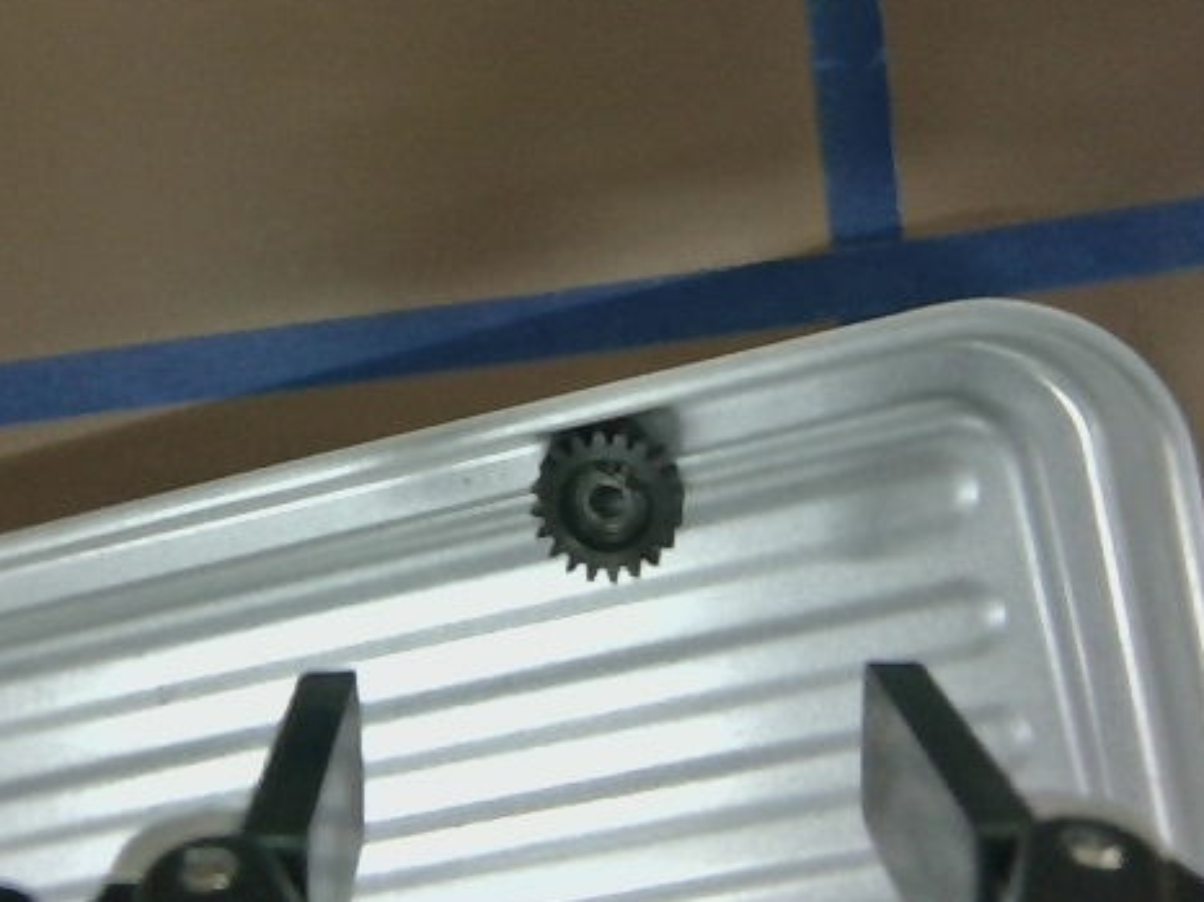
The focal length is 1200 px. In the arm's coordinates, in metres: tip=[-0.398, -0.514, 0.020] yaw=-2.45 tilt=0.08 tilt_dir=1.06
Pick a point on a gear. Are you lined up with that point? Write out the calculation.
Gear: at (608, 487)
Where the gripper would land: (608, 653)
Error right in the image ≈ 0.000 m
Error up in the image ≈ 0.028 m
Image right, in the arm's axes = (cos(yaw), sin(yaw)) = (cos(-2.45), sin(-2.45)) = (-0.770, -0.638)
Image up, in the arm's axes = (-sin(yaw), cos(yaw)) = (0.638, -0.770)
Move = error right · image right + error up · image up = 0.000 · (-0.770, -0.638) + 0.028 · (0.638, -0.770) = (0.018, -0.022) m
New position = tip + move = (-0.398, -0.514) + (0.018, -0.022) = (-0.380, -0.536) m
Distance to move = √(0.018² + (-0.022)²) = 0.028 m
Lined up (within 0.02 m)? 0.028 ≥ 0.02, so no
